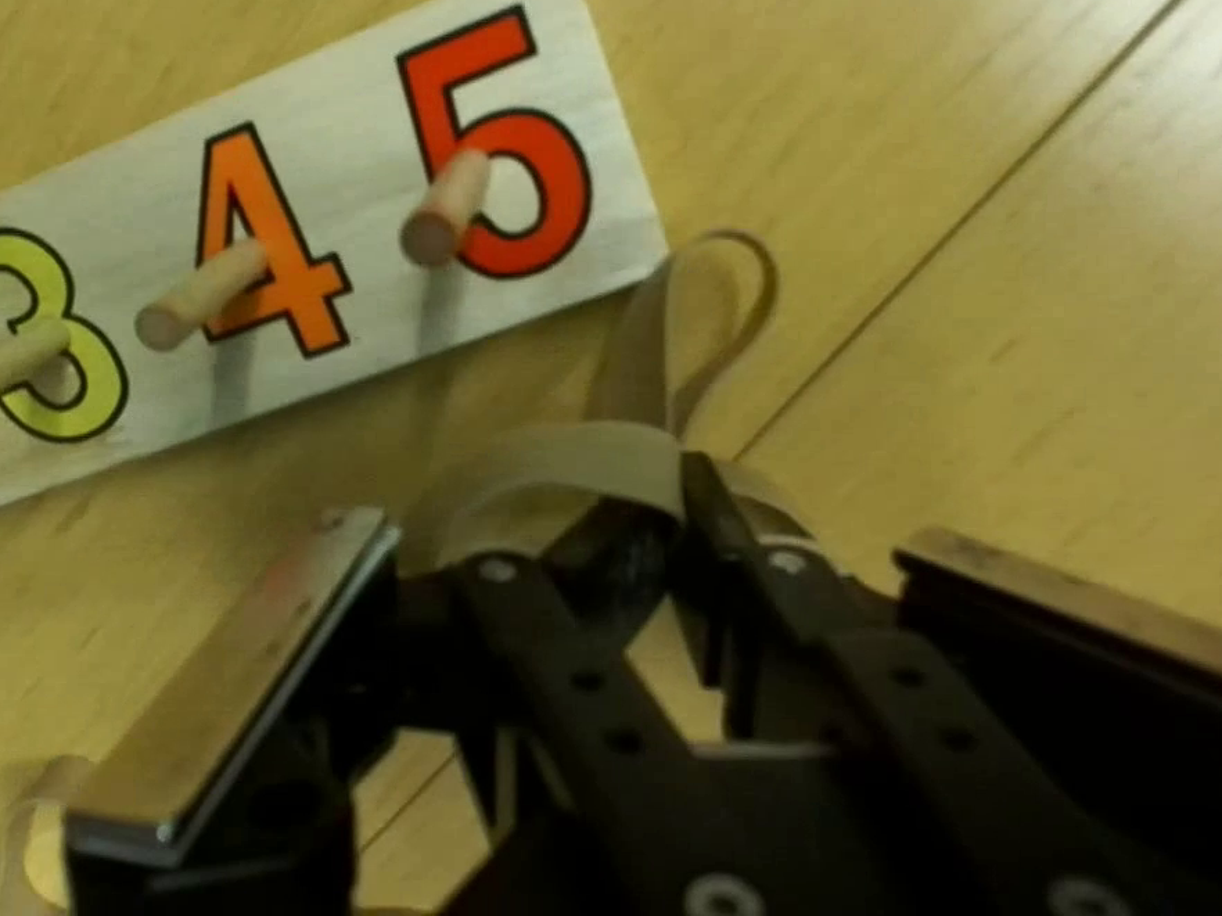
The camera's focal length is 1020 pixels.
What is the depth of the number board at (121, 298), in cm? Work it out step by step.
Physical size ≈ 5.3 cm
Edges: (66, 165), (181, 441)
Size in the image = √((181 − 66)² + (441 − 165)²) = 299 px
Depth = focal length × physical size / size in the image = 1020 × 5.3 / 299 = 18.1 cm
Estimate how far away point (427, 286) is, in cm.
17.5
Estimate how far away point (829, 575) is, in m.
0.125
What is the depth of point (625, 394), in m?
0.182
